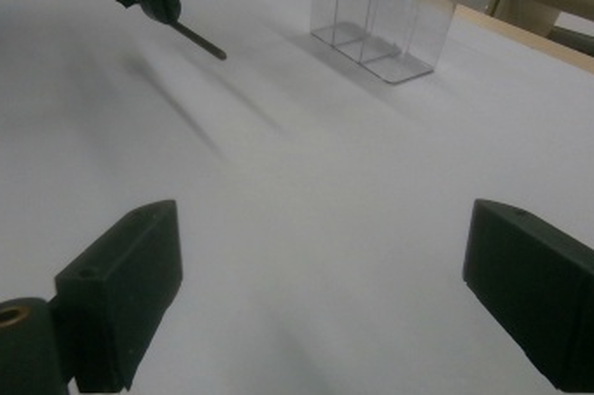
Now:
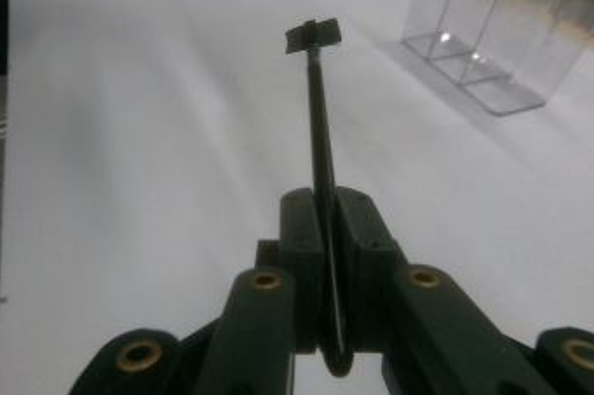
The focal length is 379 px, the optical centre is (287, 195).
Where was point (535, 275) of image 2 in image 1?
[423, 204]
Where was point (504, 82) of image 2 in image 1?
[397, 57]
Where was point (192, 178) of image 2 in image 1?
[128, 168]
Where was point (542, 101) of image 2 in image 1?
[430, 69]
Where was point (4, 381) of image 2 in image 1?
out of view
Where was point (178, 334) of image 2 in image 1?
hidden
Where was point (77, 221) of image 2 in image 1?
[27, 216]
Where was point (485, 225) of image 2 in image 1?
[382, 172]
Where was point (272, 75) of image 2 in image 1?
[195, 75]
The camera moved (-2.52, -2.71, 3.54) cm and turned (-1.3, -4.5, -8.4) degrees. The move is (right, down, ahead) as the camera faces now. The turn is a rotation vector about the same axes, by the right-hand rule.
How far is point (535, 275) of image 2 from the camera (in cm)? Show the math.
In image 1: (423, 204)
Lens distortion: small
Corrected for the turn = (423, 204) rotated by (1.3, 4.5, 8.4) degrees = (455, 218)
Shift in x = 455 - 535 = -80 px
Pixels from centre = 455 - 287 = 168 px
Depth = (focal length * move right - pixels from centre * move ahead) / shift = (379 * (-2.52) - 168 * 3.54) / (-80) = (-955.08 - 594.72) / (-80) = -1549.8 / (-80) = 19.4 cm
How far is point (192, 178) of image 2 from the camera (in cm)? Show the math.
In image 1: (128, 168)
Lens distortion: small
Corrected for the turn = (128, 168) rotated by (1.3, 4.5, 8.4) degrees = (168, 140)
Shift in y = 140 - 178 = -38 px
Pixels from centre = 140 - 195 = -55 px
Depth = (focal length * move down - pixels from centre * move ahead) / shift = (379 * (-2.71) - (-55) * 3.54) / (-38) = (-1027.09 - (-194.7)) / (-38) = -832.39 / (-38) = 21.9 cm
